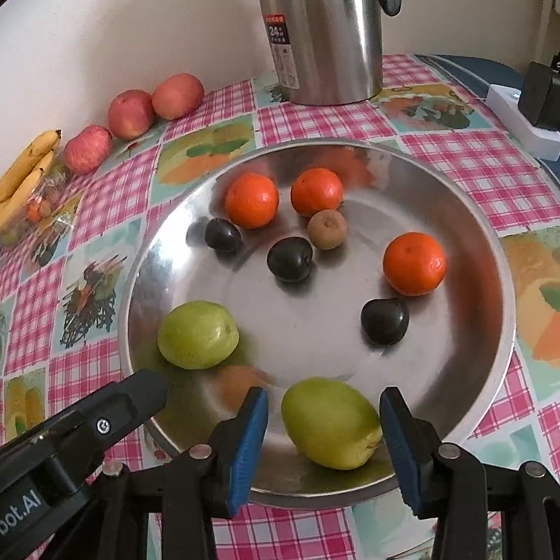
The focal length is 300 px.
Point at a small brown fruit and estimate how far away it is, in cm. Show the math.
Location: (326, 227)
Opposite edges: (307, 229), (346, 229)
Apparent size = 346 - 307 = 39 px
Physical size ≈ 2.4 cm
Distance = focal length * physical size / apparent size = 300 * 2.4 / 39 = 18.5 cm
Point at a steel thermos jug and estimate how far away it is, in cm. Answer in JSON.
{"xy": [326, 72], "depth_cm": 23.6}
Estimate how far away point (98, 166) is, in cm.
31.3
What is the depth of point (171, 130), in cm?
29.9
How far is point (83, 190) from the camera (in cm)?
28.9
